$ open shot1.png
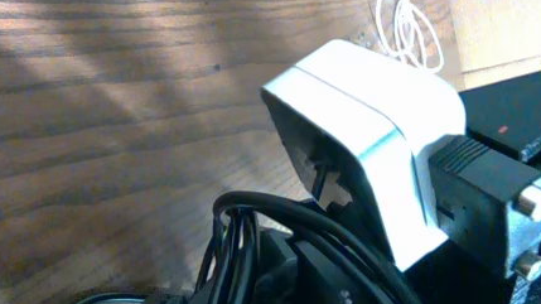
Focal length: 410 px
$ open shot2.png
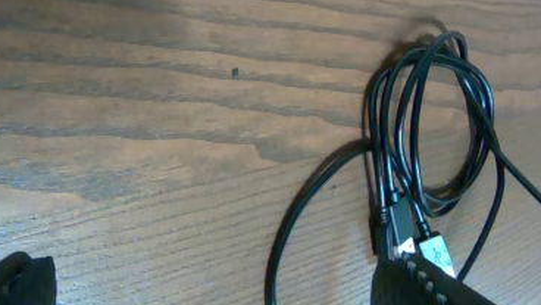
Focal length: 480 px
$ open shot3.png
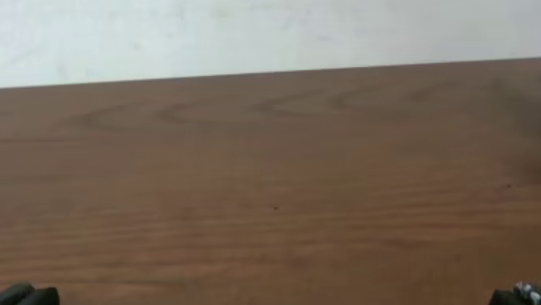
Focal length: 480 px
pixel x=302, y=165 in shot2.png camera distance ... 9.1in
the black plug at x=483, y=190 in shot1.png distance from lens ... 3.3in
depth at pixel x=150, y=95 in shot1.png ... 7.4in
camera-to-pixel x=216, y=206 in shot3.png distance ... 15.4in
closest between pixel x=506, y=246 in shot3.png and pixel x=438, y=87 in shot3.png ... Pixel x=506, y=246 in shot3.png
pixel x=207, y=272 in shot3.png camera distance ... 13.0in
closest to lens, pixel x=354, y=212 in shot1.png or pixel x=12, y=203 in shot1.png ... Pixel x=354, y=212 in shot1.png
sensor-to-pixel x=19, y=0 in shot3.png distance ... 20.1in
